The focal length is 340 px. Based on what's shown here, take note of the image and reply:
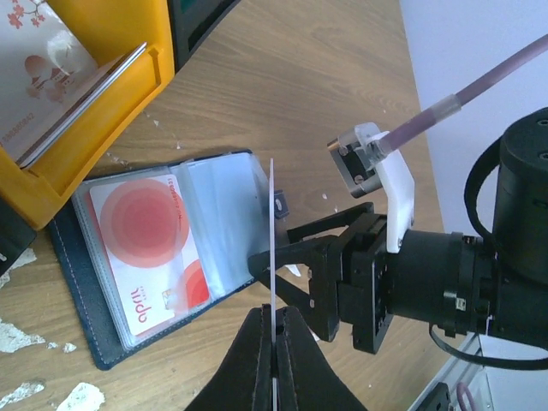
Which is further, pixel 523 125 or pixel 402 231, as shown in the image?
pixel 402 231

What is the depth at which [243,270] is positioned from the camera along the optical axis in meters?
0.248

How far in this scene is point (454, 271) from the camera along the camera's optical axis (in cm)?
18.4

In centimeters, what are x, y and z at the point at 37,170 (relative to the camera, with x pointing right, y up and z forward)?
(-9.7, 1.6, 13.7)

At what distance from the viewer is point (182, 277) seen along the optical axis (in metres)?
0.209

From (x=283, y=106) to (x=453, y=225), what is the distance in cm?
45.9

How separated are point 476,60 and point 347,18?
290mm

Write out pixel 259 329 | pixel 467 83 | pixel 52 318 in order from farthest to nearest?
pixel 467 83, pixel 52 318, pixel 259 329

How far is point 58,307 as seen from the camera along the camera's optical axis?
6.78 inches

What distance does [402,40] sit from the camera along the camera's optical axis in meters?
0.601

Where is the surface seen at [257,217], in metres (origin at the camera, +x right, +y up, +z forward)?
(-0.012, -0.006, 0.264)

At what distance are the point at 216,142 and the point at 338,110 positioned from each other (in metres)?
0.198

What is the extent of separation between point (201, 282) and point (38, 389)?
9.7 centimetres

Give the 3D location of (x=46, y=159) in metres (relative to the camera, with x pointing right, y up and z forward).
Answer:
(-0.096, 0.021, 0.141)

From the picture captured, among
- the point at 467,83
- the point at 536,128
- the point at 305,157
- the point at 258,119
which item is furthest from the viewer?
the point at 467,83

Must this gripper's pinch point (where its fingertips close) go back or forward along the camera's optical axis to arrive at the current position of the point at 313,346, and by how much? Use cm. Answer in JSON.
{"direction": "back", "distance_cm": 2.6}

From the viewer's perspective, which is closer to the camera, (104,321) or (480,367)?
(104,321)

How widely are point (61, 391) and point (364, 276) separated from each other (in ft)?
0.546

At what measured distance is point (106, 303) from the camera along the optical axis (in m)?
0.180

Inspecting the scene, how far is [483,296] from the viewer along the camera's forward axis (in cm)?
17.8

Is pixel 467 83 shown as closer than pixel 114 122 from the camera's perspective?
No

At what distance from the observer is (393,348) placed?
40.7 cm

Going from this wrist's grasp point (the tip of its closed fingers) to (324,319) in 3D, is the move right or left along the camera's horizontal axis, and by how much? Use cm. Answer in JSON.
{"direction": "right", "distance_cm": 3.1}

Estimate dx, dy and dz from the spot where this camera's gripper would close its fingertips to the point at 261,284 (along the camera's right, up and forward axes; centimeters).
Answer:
(-1.0, -2.7, 17.7)

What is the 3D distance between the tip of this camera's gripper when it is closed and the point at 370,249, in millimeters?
107

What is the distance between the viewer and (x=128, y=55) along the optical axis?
0.540ft

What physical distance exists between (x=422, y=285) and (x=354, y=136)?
94mm
